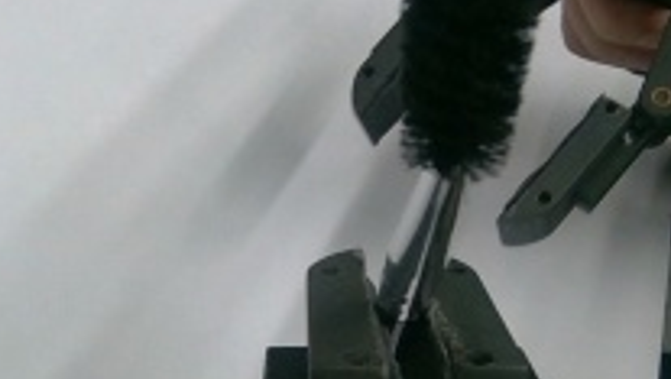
| d(the brush located at [465, 24], the surface at [546, 85]) (cm) | 30.2 |
| closer: the surface at [63, 131] or the surface at [209, 63] | surface at [63, 131] |
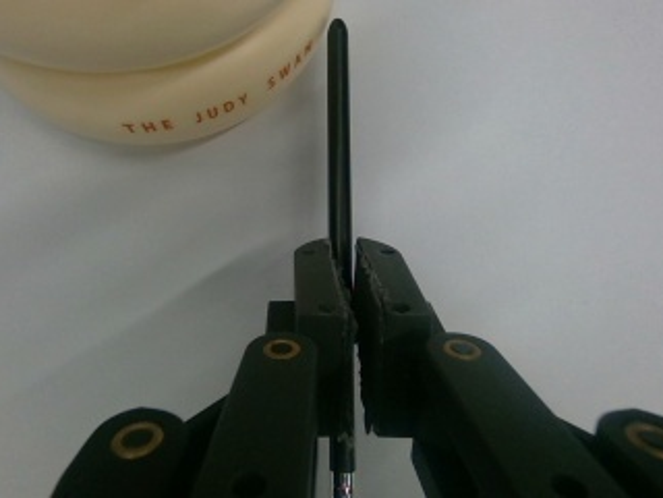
| d(the surface at [129, 169], the surface at [479, 129]) (cm) | 10.6 |
| closer: the surface at [541, 349] or the thin black brush located at [338, 135] | thin black brush located at [338, 135] |
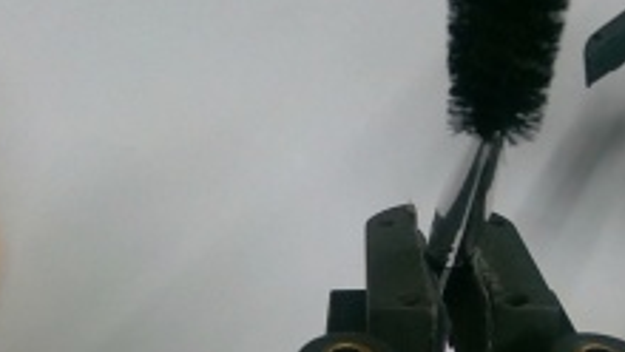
| d(the surface at [541, 180], the surface at [220, 313]) (cm) | 18.3 |
| closer: the surface at [171, 251] or the surface at [438, 143] | surface at [171, 251] |
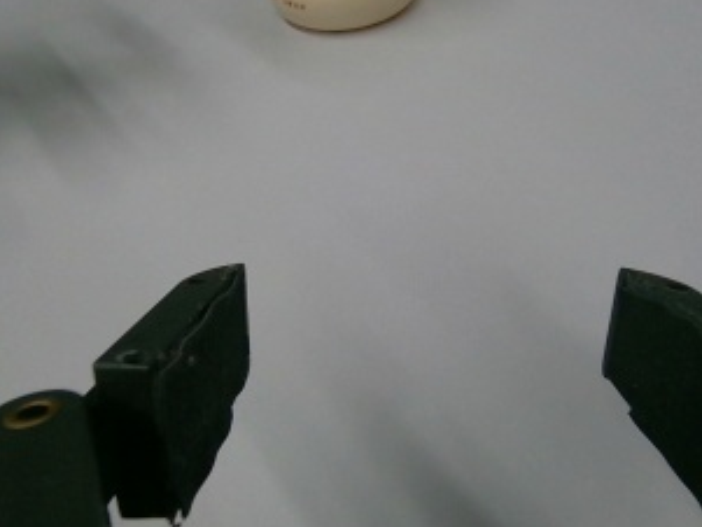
| d(the surface at [444, 103], the surface at [339, 322]) (cm) | 14.0 |
| closer: the surface at [444, 103] or the surface at [392, 313] | surface at [392, 313] |
